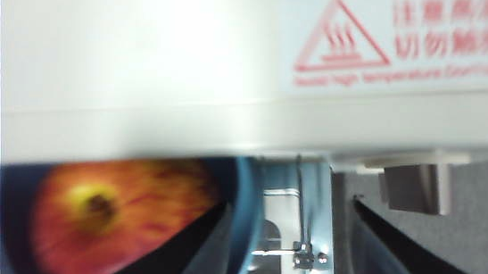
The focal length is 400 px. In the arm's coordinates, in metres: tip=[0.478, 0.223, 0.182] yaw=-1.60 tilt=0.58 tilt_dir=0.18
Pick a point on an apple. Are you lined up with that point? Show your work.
Apple: at (116, 219)
Going straight down, the gripper lands at: (316, 210)
Error right in the picture: about -0.070 m
Error up in the picture: about -0.005 m
Picture right, in the arm's axes = (cos(yaw), sin(yaw)) = (cos(-1.60), sin(-1.60)) = (-0.029, -1.000)
Picture up, in the arm's axes = (-sin(yaw), cos(yaw)) = (1.000, -0.029)
Move = error right * picture right + error up * picture up = -0.070 * (-0.029, -1.000) + (-0.005) * (1.000, -0.029) = (-0.003, 0.070) m
Target = tip + move = (0.478, 0.223) + (-0.003, 0.070) = (0.475, 0.293) m
Length of the move = sqrt((-0.003)^2 + 0.070^2) = 0.070 m
Lined up (within 0.02 m)? 0.070 >= 0.02, so no
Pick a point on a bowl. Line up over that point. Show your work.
Bowl: at (245, 232)
Going straight down, the gripper lands at: (316, 210)
Error right in the picture: about -0.025 m
Error up in the picture: about -0.010 m
Picture right, in the arm's axes = (cos(yaw), sin(yaw)) = (cos(-1.60), sin(-1.60)) = (-0.029, -1.000)
Picture up, in the arm's axes = (-sin(yaw), cos(yaw)) = (1.000, -0.029)
Move = error right * picture right + error up * picture up = -0.025 * (-0.029, -1.000) + (-0.010) * (1.000, -0.029) = (-0.009, 0.025) m
Target = tip + move = (0.478, 0.223) + (-0.009, 0.025) = (0.469, 0.248) m
Length of the move = sqrt((-0.009)^2 + 0.025^2) = 0.027 m
Lined up before moving (within 0.02 m)? 0.027 >= 0.02, so no
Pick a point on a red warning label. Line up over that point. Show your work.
Red warning label: at (410, 40)
Going straight down, the gripper lands at: (316, 210)
Error right in the picture: about 0.032 m
Error up in the picture: about 0.038 m
Picture right, in the arm's axes = (cos(yaw), sin(yaw)) = (cos(-1.60), sin(-1.60)) = (-0.029, -1.000)
Picture up, in the arm's axes = (-sin(yaw), cos(yaw)) = (1.000, -0.029)
Move = error right * picture right + error up * picture up = 0.032 * (-0.029, -1.000) + 0.038 * (1.000, -0.029) = (0.037, -0.033) m
Target = tip + move = (0.478, 0.223) + (0.037, -0.033) = (0.515, 0.190) m
Length of the move = sqrt(0.037^2 + (-0.033)^2) = 0.050 m
Lined up before moving (within 0.02 m)? 0.050 >= 0.02, so no
